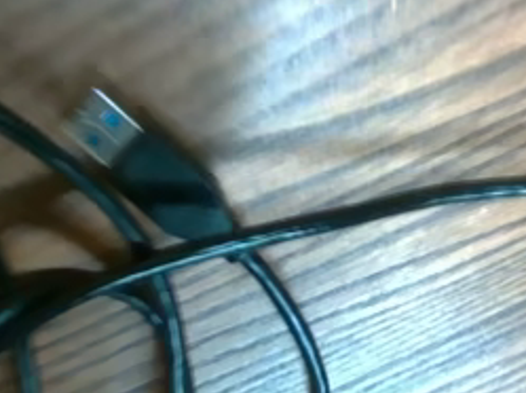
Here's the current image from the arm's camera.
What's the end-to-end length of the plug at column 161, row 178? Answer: 4.1 centimetres
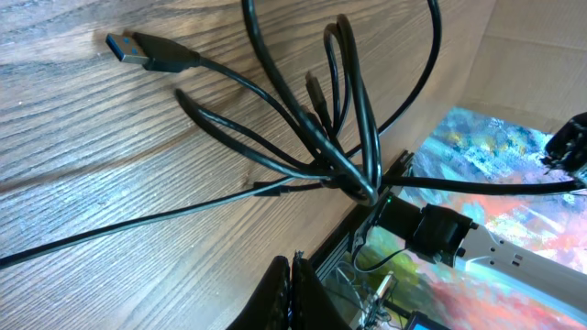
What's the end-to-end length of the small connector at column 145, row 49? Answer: 4.4 centimetres
